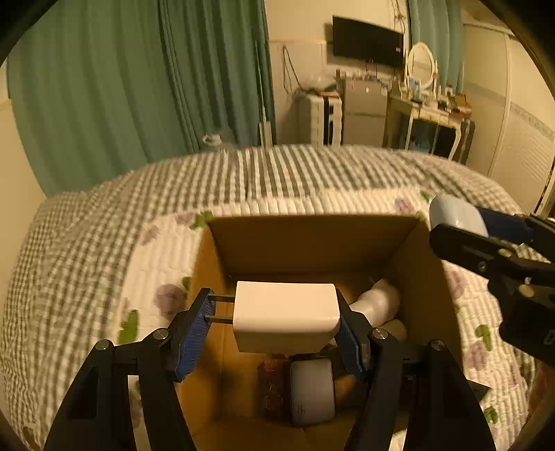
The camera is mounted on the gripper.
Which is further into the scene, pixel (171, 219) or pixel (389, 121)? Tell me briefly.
Pixel (389, 121).
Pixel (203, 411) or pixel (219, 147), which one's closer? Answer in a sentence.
Pixel (203, 411) is in front.
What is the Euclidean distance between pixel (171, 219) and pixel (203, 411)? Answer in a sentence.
It comes to 28.4 centimetres.
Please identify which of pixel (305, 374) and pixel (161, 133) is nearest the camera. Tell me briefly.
pixel (305, 374)
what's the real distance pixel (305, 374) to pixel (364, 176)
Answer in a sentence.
That's roughly 36.4 centimetres.
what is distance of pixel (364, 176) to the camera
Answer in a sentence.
I'd say 38.1 centimetres.
